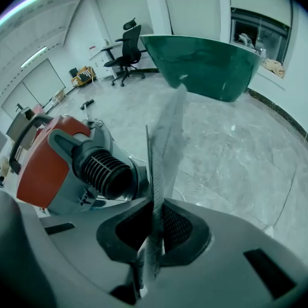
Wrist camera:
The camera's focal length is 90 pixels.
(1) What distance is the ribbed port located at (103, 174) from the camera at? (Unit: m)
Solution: That's 0.091 m.
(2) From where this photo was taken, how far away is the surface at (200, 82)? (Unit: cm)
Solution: About 67.0 cm from the camera.
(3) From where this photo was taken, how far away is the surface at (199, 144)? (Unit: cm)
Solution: Roughly 52.0 cm.
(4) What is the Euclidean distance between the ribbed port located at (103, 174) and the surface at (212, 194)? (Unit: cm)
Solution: It's about 47.6 cm.
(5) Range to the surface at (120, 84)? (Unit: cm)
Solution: It's 127.6 cm away.
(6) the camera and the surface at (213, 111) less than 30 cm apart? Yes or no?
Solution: no
